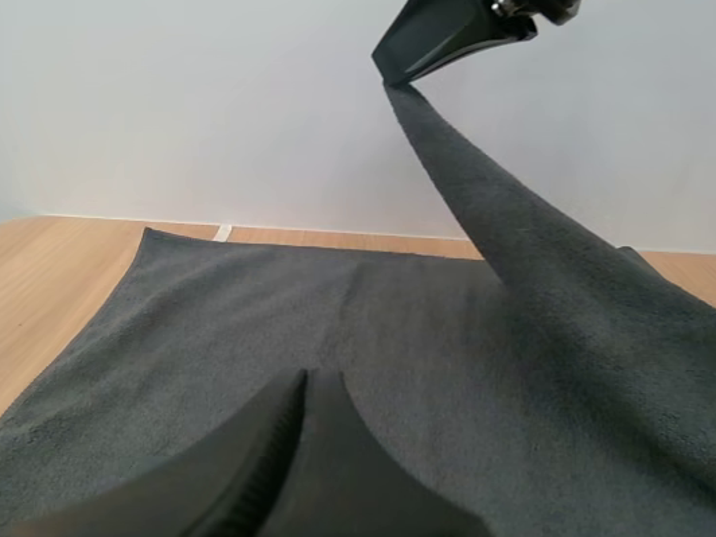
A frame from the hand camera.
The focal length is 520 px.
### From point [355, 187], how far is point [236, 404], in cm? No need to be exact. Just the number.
24

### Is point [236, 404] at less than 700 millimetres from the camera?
yes

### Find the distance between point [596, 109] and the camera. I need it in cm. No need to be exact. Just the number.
42

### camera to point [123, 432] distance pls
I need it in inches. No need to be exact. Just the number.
11

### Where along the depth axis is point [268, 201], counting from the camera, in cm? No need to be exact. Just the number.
48

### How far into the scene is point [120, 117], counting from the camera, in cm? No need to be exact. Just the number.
45

